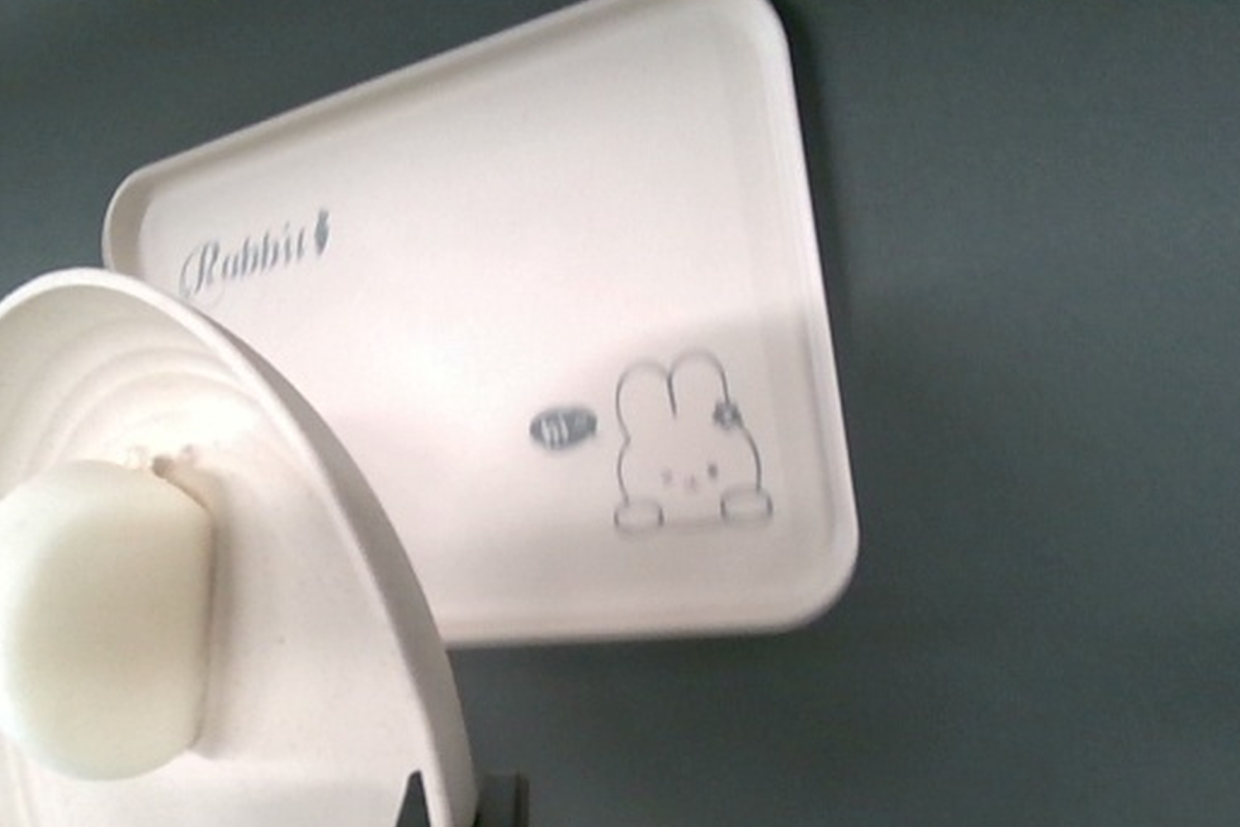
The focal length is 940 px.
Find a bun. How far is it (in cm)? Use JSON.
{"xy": [88, 617], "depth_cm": 18.1}
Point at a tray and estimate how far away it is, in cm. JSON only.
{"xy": [528, 342], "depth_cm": 36.0}
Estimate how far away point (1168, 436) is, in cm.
28.3
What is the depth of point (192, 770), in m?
0.209
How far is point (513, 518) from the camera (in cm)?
37.9
